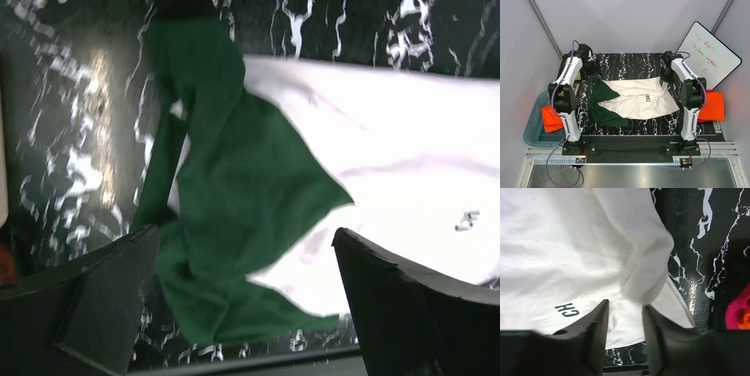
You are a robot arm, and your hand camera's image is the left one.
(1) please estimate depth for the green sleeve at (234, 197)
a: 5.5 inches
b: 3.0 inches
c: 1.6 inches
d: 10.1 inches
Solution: d: 10.1 inches
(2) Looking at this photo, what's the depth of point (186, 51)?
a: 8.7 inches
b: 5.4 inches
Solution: a: 8.7 inches
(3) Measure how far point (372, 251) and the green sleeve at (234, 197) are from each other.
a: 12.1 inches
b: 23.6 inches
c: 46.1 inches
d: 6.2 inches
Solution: d: 6.2 inches
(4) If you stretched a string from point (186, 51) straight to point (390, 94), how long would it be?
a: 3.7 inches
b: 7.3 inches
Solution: b: 7.3 inches
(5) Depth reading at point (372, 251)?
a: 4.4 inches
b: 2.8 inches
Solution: a: 4.4 inches
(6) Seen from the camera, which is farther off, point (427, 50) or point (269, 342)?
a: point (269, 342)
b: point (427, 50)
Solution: a: point (269, 342)
